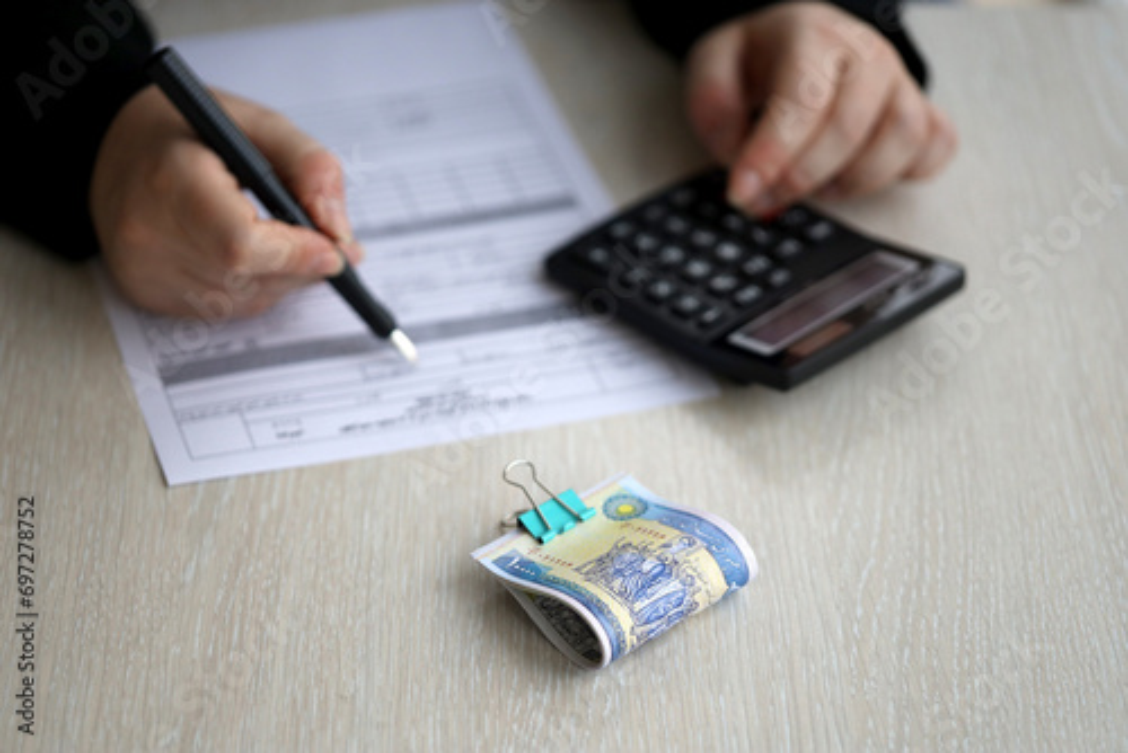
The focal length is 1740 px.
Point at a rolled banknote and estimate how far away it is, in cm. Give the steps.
Pixel: (621, 571)
Edges: (510, 591), (750, 548)
Span in pixels = √((750 − 510)² + (591 − 548)²) = 244 px
Physical span ≈ 6.9 cm
Depth = focal length × physical span / span in pixels = 1740 × 6.9 / 244 = 49.2 cm
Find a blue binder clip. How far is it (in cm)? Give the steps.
Pixel: (549, 510)
Edges: (501, 472), (574, 526)
Span in pixels = √((574 − 501)² + (526 − 472)²) = 91 px
Physical span ≈ 2.7 cm
Depth = focal length × physical span / span in pixels = 1740 × 2.7 / 91 = 51.6 cm
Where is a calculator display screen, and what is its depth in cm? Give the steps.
Pixel: (824, 303)
Edges: (738, 346), (914, 260)
Span in pixels = √((914 − 738)² + (346 − 260)²) = 196 px
Physical span ≈ 6.4 cm
Depth = focal length × physical span / span in pixels = 1740 × 6.4 / 196 = 56.8 cm
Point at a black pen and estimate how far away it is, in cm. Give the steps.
Pixel: (262, 181)
Edges: (154, 52), (413, 361)
Span in pixels = √((413 − 154)² + (361 − 52)²) = 403 px
Physical span ≈ 12.8 cm
Depth = focal length × physical span / span in pixels = 1740 × 12.8 / 403 = 55.3 cm
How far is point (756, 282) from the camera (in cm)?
58.5
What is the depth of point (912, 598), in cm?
50.2
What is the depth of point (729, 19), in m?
0.695
